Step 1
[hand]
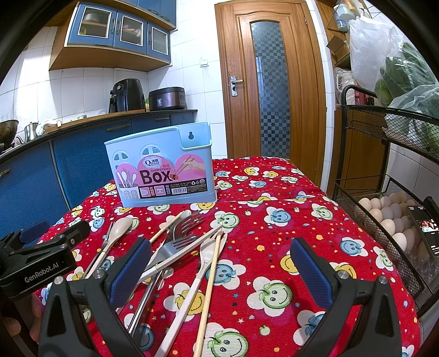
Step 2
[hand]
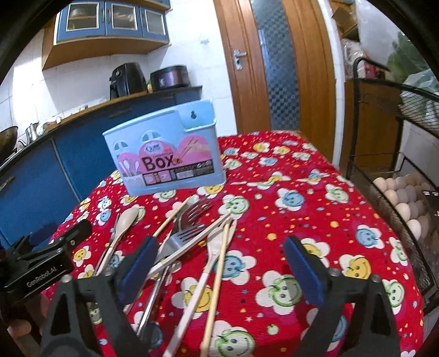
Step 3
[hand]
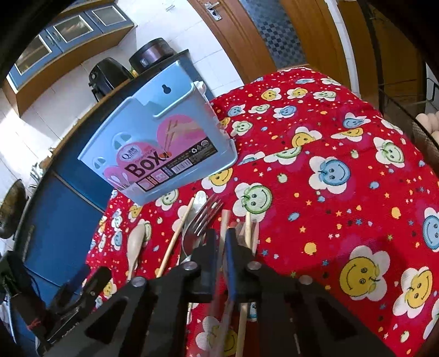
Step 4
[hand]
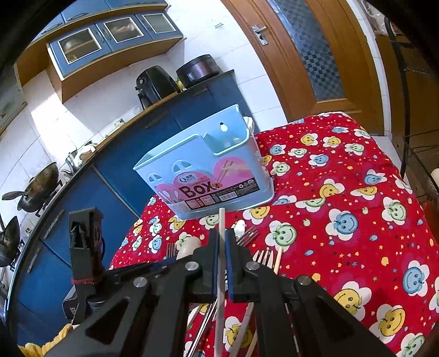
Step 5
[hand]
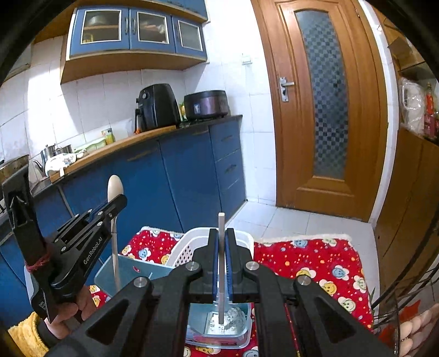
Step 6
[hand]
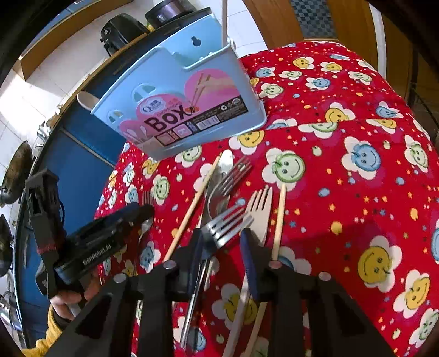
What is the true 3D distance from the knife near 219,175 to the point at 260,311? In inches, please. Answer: 5.1 inches
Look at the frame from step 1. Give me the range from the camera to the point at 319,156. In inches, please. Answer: 49.0 inches
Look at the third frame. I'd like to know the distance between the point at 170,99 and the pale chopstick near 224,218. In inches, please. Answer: 6.6 inches
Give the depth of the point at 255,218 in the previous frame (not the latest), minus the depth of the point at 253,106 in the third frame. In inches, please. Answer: 42.6 inches
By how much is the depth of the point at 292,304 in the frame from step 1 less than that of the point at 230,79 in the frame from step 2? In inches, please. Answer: 41.3 inches
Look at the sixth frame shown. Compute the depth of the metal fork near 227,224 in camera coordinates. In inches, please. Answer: 5.4 inches
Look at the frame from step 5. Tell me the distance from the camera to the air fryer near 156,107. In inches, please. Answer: 32.2 inches
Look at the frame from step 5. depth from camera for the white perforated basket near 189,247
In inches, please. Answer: 12.2 inches
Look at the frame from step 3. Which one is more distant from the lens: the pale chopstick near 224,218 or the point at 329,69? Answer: the point at 329,69
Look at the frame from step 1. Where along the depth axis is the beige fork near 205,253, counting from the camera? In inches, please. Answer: 6.9 inches
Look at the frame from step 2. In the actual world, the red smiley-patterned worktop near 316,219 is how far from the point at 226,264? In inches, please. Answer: 4.4 inches
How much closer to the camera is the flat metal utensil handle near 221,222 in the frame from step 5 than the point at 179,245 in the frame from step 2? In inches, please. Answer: 1.3 inches
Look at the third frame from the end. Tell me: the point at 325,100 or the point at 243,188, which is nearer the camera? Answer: the point at 243,188
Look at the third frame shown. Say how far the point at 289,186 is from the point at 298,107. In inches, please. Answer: 6.1 inches
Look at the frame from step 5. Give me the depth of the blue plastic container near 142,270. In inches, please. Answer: 7.7 inches
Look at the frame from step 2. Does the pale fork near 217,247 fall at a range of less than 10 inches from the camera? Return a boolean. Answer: true
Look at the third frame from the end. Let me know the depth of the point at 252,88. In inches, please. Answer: 47.7 inches
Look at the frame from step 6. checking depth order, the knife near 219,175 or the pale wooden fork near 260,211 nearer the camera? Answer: the pale wooden fork
